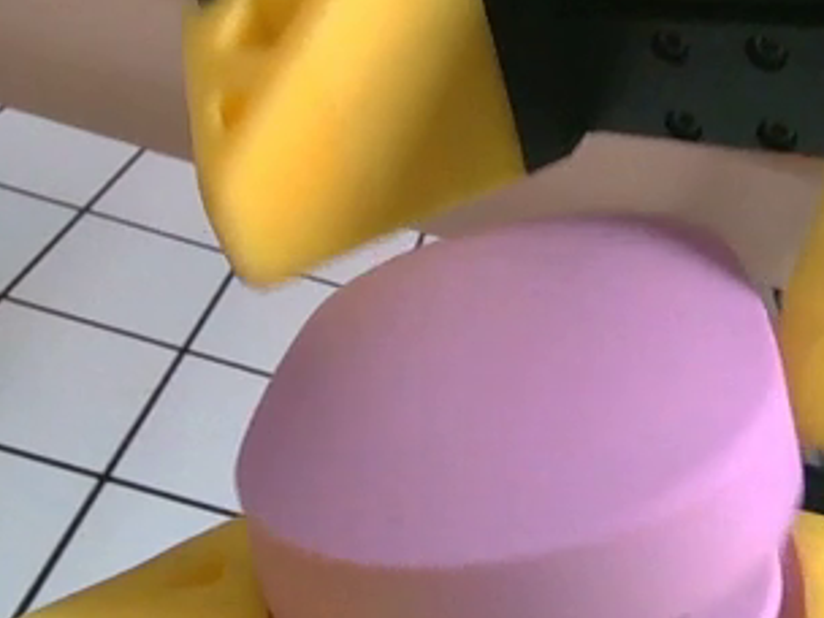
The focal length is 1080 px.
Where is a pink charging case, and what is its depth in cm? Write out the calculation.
Location: (521, 459)
Opposite edges: (251, 535), (784, 387)
Apparent size = sqrt((784 - 251)^2 + (535 - 387)^2) = 553 px
Physical size ≈ 3.6 cm
Depth = focal length * physical size / apparent size = 1080 * 3.6 / 553 = 7.0 cm
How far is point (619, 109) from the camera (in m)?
0.181
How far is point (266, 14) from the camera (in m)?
0.136
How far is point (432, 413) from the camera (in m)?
0.071
